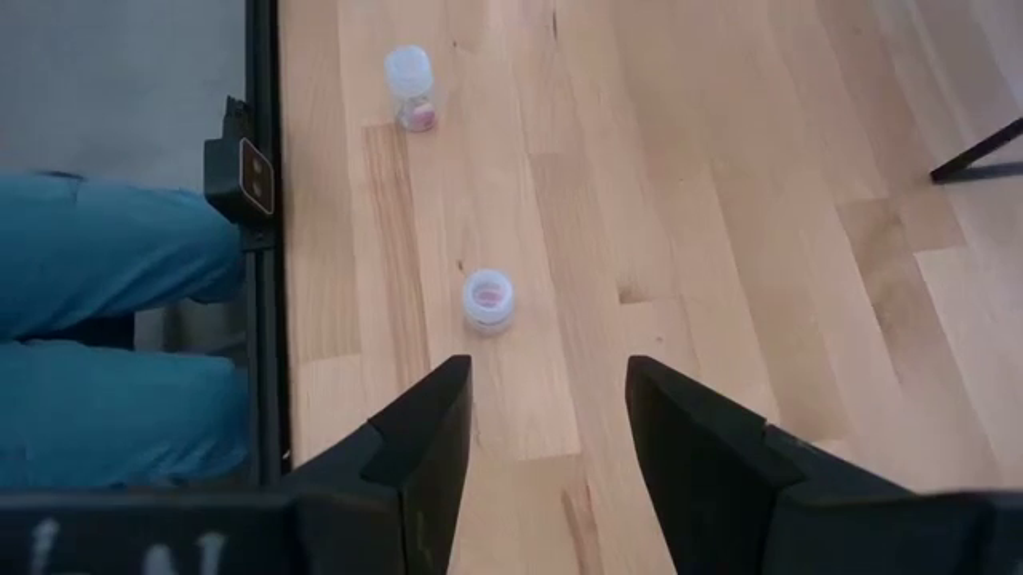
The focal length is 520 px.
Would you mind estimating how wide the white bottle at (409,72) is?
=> about 28 mm
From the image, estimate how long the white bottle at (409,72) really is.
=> about 61 mm
